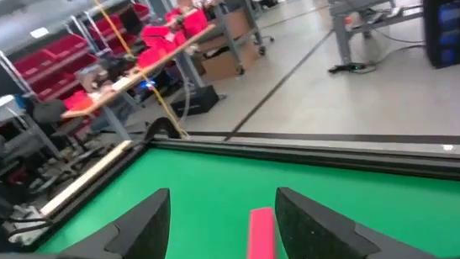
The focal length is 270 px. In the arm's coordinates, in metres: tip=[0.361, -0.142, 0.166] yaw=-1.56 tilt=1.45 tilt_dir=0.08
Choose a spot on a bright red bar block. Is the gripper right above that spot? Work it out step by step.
Bright red bar block: at (260, 252)
Where the gripper would land: below the picture
Gap right in the picture: about -0.022 m
Gap up in the picture: about 0.105 m
Picture right, in the arm's axes = (cos(yaw), sin(yaw)) = (cos(-1.56), sin(-1.56)) = (0.011, -1.000)
Picture up, in the arm's axes = (-sin(yaw), cos(yaw)) = (1.000, 0.011)
Move = gap right * picture right + gap up * picture up = -0.022 * (0.011, -1.000) + 0.105 * (1.000, 0.011) = (0.105, 0.023) m
New position = tip + move = (0.361, -0.142) + (0.105, 0.023) = (0.466, -0.119) m
Distance to move = sqrt(0.105^2 + 0.023^2) = 0.107 m
Lined up (within 0.02 m)? 0.107 >= 0.02, so no
